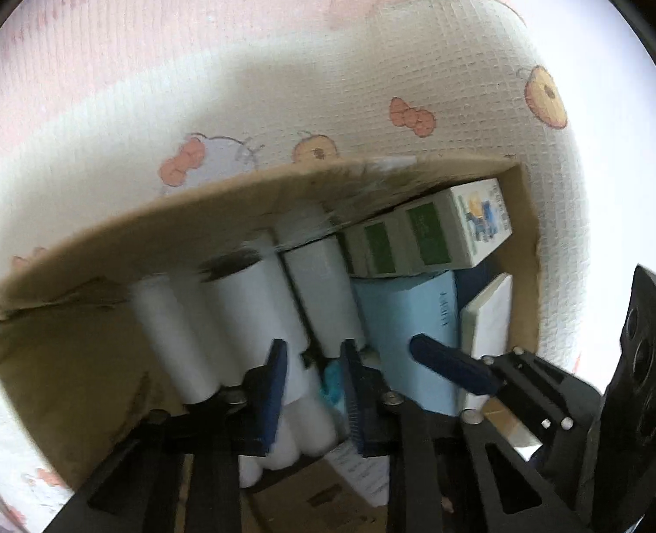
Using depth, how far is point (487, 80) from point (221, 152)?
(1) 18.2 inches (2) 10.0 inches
2
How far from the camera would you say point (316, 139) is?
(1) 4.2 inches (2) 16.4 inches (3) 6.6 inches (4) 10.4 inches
4
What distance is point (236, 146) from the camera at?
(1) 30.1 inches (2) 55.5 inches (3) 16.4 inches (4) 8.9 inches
4
